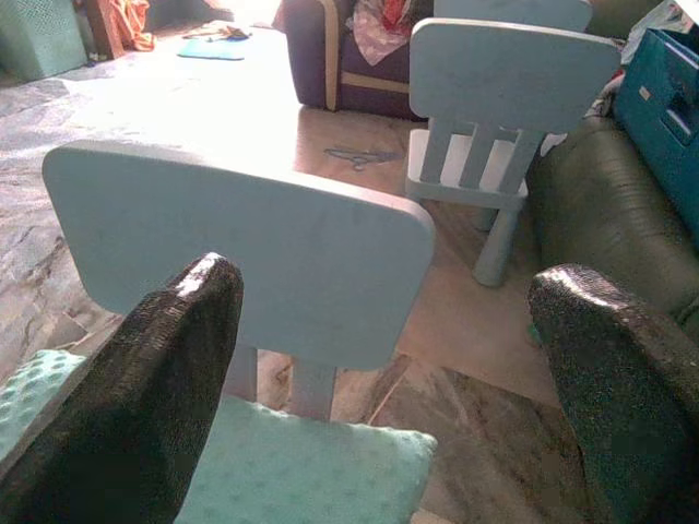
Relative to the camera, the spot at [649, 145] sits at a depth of 86.6 cm.
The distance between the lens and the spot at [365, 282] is 41.3 cm.
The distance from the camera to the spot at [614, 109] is 105.5 cm.
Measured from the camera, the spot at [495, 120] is 94.3 cm away.
